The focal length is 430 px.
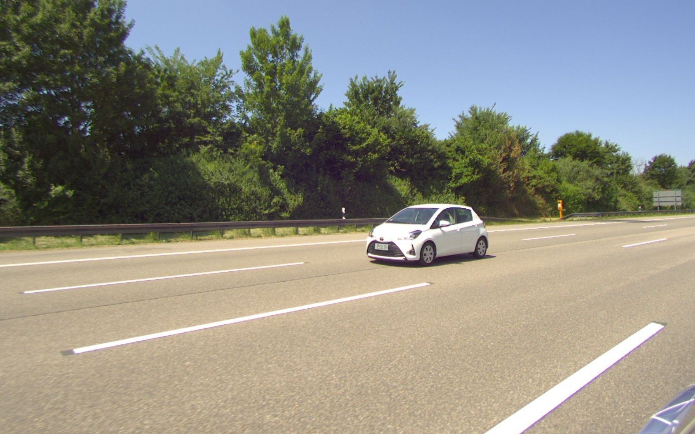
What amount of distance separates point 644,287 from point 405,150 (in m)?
30.8

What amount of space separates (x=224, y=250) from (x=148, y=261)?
282 centimetres

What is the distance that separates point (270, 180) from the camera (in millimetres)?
27419

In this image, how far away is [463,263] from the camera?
1116 centimetres

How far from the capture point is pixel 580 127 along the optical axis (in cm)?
6597

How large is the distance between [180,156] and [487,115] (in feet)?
137

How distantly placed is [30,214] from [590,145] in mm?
67670

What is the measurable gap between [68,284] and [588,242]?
17590 mm

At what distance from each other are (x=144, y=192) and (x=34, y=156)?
197 inches

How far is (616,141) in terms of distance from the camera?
81.8 metres

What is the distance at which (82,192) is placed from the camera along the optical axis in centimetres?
1963

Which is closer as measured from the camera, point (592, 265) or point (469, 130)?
point (592, 265)

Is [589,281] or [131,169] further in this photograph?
[131,169]

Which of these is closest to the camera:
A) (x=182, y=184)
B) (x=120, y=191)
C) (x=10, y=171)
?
(x=10, y=171)

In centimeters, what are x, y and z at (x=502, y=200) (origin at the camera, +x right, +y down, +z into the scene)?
(1625, -175, 4684)

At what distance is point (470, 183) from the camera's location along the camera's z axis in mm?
41580

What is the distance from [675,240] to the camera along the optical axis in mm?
19086

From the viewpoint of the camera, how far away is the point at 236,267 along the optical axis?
9.82 metres

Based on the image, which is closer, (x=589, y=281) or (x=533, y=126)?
(x=589, y=281)

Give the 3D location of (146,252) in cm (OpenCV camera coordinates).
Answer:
(-605, 102, 1265)

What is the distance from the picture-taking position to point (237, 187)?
83.5 feet

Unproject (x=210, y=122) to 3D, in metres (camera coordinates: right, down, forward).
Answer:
(-9.46, -6.27, 29.03)

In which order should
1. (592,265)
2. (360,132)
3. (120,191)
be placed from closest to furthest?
(592,265), (120,191), (360,132)
